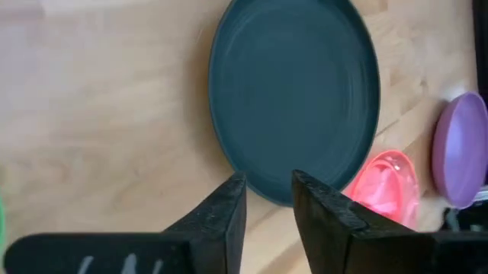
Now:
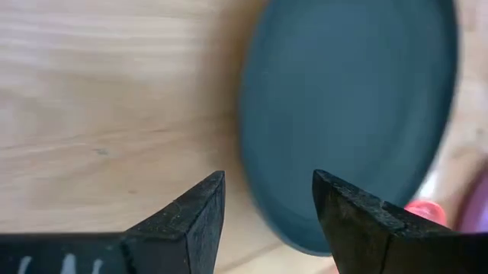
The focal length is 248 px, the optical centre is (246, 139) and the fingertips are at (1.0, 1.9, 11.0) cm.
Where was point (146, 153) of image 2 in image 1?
[163, 166]
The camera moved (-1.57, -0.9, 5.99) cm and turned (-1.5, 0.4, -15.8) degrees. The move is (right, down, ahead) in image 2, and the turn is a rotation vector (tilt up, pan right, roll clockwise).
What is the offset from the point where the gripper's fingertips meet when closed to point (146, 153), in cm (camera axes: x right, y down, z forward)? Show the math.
Same point in image 1: (163, 166)
Lens distortion: small
Without the rotation = (163, 166) rotated by (1.5, -0.4, 15.8) degrees = (158, 136)
Parallax in y = 136 - 153 = -17 px
Pixels from centre = 136 - 139 = -3 px
Depth = (focal length · move down - pixels from centre · move ahead) / parallax = (248 · (-0.9) - (-3) · 5.99) / (-17) = (-223.2 - (-17.97)) / (-17) = -205.23 / (-17) = 12.1 cm
Right of the camera = (x - centre x) · depth / focal length = (146 - 246) · 12.1 / 248 = -4.9 cm
Down from the camera = (y - centre y) · depth / focal length = (153 - 139) · 12.1 / 248 = 0.7 cm
Offset = (right, down, depth) - fingertips = (-4.9, 0.7, 12.1) - (1.0, 1.9, 11.0) = (-5.9, -1.2, 1.1) cm
Would closing now pinch that exact spot? no
